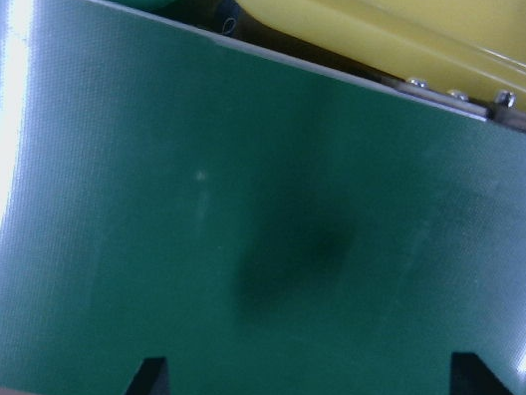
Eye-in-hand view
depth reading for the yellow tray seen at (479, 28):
8.2 inches
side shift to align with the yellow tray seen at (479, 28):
3.2 inches to the right
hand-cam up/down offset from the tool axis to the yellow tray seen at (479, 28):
5.0 inches up
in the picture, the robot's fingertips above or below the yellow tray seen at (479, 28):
below
